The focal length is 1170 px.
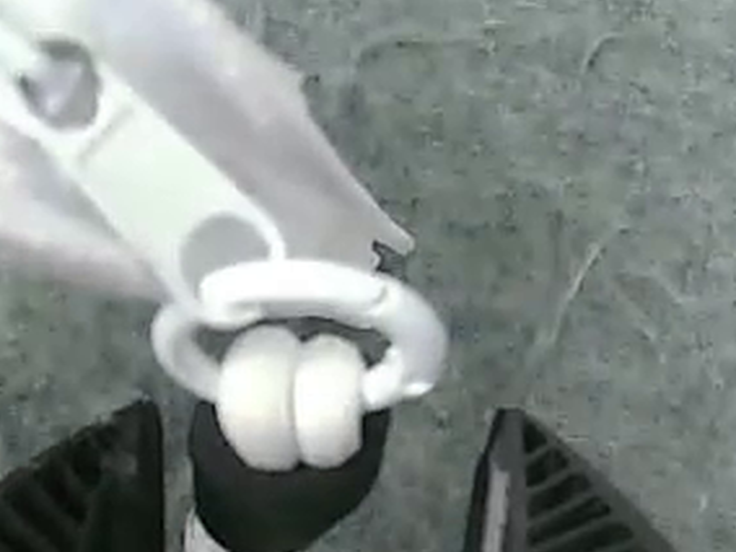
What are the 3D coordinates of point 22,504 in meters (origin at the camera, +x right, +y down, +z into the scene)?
(-0.034, 0.022, 0.113)

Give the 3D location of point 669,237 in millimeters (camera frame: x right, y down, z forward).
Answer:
(71, -9, 283)

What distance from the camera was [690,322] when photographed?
0.273 m

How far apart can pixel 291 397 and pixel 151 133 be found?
0.100 ft

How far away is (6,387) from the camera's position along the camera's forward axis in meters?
0.249

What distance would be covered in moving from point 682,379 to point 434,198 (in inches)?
2.72

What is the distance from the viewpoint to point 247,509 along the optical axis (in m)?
0.123

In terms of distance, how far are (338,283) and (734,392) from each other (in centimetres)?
17.2

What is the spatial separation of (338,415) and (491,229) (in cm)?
16.5

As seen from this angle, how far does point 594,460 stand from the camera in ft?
0.835

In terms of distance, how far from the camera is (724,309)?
275 mm

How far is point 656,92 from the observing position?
30.3cm

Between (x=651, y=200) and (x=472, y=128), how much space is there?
1.81 inches

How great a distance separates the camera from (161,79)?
11.3 cm

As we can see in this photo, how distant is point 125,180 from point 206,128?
1.0 cm

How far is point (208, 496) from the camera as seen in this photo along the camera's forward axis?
0.125 m

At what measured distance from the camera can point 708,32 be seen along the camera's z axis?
31.4 centimetres

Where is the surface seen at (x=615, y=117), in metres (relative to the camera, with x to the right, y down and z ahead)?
(0.061, -0.040, 0.298)
